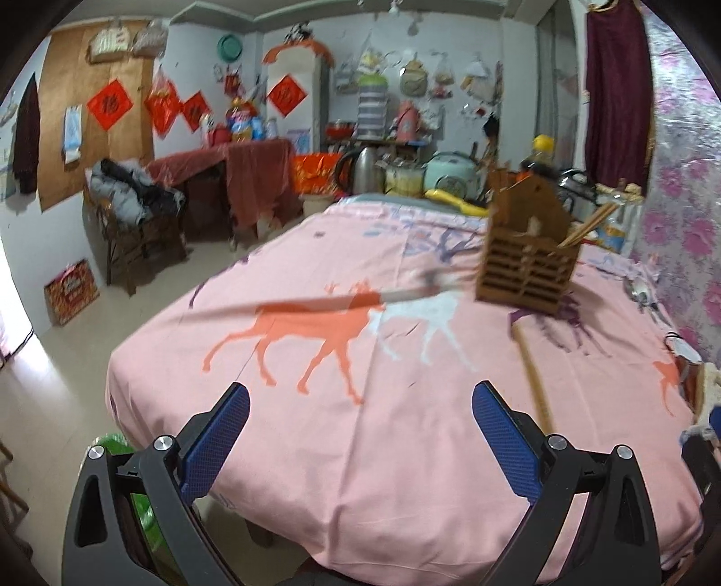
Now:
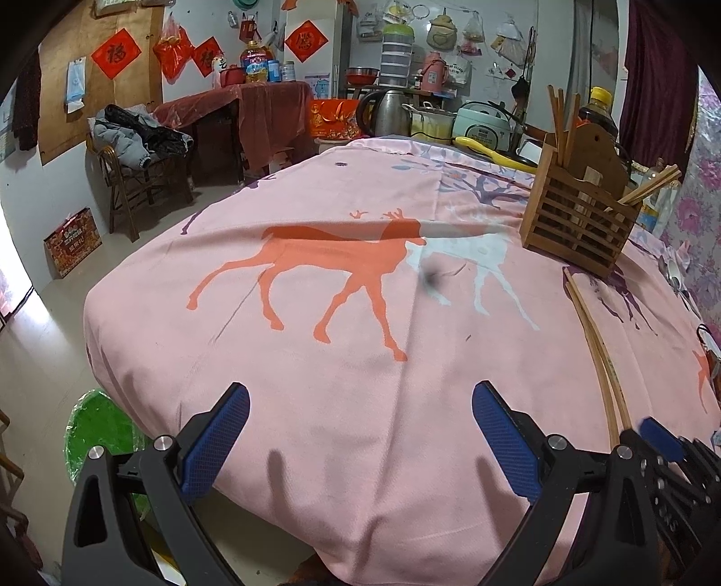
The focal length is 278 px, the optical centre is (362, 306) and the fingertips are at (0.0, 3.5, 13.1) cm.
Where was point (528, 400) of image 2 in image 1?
[460, 428]
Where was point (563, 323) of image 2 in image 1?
[502, 363]
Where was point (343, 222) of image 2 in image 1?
[318, 298]
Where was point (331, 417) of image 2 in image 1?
[310, 443]
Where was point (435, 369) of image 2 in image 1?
[384, 408]
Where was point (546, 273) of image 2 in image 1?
[492, 321]
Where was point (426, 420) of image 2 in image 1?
[376, 443]
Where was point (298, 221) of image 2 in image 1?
[283, 298]
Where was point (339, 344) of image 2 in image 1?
[315, 394]
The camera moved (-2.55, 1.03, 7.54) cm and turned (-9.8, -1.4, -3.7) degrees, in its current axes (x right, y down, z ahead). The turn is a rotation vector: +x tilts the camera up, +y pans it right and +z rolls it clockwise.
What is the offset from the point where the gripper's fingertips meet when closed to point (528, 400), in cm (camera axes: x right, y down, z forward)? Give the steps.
In image 1: (460, 428)
Lens distortion: too large to triangulate
Depth ≈ 15.4 cm
Right of the camera ≈ 11.1 cm
Down from the camera ≈ 6.3 cm
Offset = (right, down, depth) − fingertips = (11.1, 6.3, 15.4) − (0.0, 3.5, 13.1) = (11.1, 2.8, 2.3) cm
Between the fingers? no
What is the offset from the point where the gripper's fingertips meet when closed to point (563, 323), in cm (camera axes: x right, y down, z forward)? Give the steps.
In image 1: (502, 363)
Lens distortion: too large to triangulate
Depth ≈ 21.0 cm
Right of the camera ≈ 18.9 cm
Down from the camera ≈ 1.5 cm
Offset = (right, down, depth) − fingertips = (18.9, 1.5, 21.0) − (0.0, 3.5, 13.1) = (18.9, -2.0, 7.9) cm
Between the fingers? no
